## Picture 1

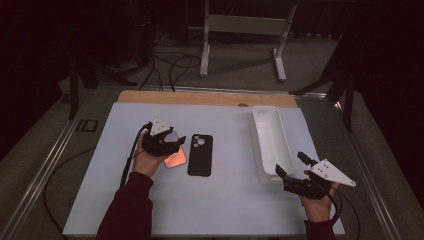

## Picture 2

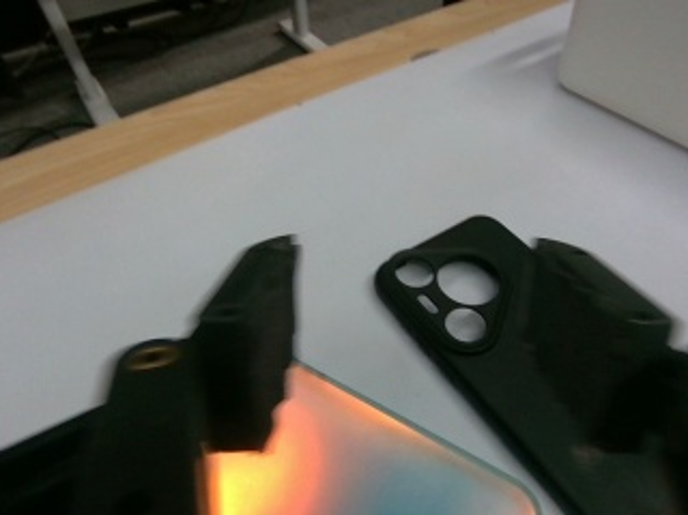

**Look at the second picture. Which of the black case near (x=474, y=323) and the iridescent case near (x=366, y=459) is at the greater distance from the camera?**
black case

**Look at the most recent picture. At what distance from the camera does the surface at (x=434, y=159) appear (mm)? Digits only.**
289

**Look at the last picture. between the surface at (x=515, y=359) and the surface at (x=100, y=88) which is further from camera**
surface at (x=100, y=88)

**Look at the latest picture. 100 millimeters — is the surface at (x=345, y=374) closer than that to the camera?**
No

